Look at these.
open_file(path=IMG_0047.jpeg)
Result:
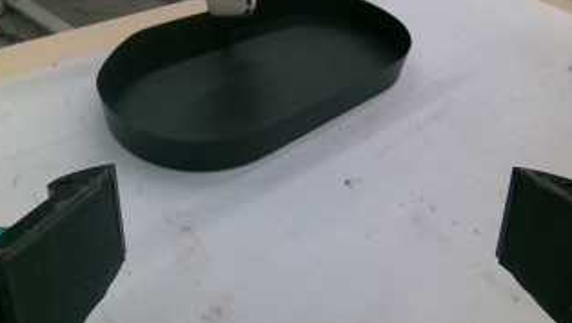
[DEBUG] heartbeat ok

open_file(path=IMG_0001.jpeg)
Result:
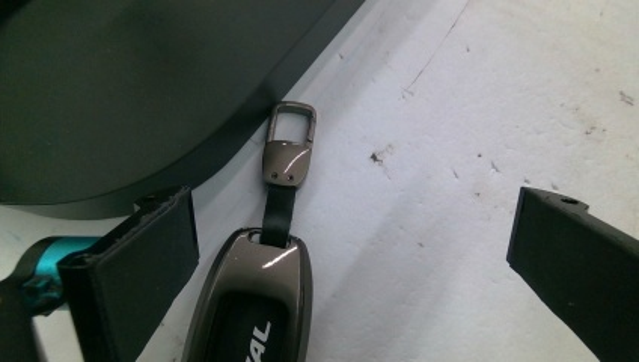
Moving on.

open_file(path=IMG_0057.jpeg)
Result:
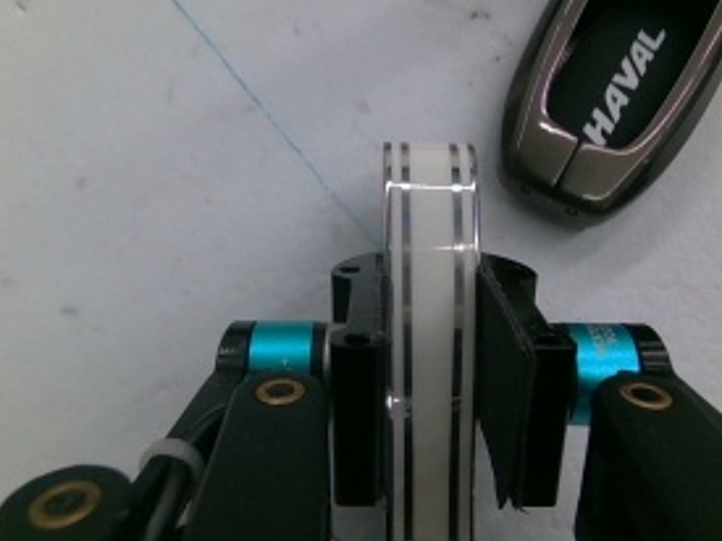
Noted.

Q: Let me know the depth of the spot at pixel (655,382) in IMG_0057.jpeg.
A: 7.2 centimetres
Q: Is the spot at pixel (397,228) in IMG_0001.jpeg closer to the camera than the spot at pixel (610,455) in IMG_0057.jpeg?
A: no
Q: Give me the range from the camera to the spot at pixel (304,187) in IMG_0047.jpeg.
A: 26.9 centimetres
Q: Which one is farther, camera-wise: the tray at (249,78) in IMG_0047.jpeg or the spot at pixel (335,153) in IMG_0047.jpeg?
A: the tray at (249,78) in IMG_0047.jpeg
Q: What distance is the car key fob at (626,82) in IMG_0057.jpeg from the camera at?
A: 12.6 centimetres
